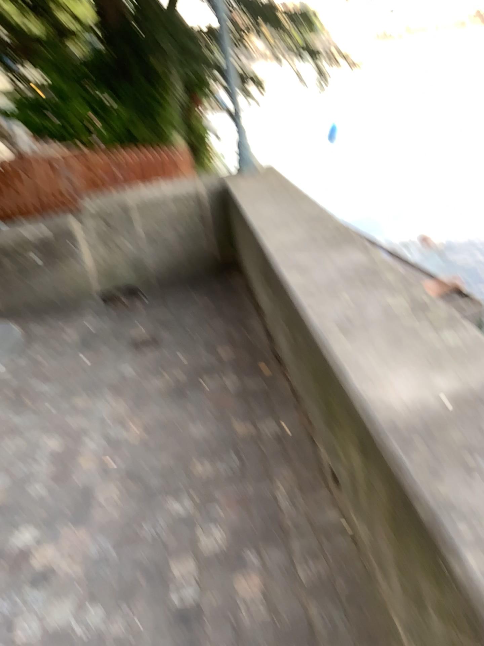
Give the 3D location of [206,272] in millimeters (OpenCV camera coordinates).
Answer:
(-306, -410, 4566)

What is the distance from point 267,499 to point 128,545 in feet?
1.77

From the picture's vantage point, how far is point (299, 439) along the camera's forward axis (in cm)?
236

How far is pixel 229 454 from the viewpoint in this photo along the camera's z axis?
2.36 m

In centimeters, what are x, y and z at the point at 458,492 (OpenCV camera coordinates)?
(42, 33, 104)

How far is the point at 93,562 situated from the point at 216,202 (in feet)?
9.89

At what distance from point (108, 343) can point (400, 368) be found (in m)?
2.62

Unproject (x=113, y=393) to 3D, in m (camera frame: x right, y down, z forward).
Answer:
(-0.73, 0.41, 3.03)

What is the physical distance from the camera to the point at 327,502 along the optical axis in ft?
6.61

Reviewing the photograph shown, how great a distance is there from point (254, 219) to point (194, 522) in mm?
1638

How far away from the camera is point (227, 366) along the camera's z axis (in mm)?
3086

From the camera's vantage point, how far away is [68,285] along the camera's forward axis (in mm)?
4434

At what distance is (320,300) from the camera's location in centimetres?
189

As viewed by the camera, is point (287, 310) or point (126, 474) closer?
point (287, 310)

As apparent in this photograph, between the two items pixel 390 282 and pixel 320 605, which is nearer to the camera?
pixel 320 605

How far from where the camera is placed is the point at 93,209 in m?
4.28

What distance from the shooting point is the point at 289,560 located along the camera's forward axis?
5.91 feet

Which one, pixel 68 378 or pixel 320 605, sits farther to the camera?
pixel 68 378

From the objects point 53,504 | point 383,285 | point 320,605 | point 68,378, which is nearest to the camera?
point 320,605

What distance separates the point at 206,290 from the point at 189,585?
2690 millimetres

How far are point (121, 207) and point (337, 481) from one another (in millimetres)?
3077

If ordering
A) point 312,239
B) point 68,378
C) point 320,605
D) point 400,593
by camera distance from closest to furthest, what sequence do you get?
point 400,593
point 320,605
point 312,239
point 68,378

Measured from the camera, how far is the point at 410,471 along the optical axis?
1.11 m
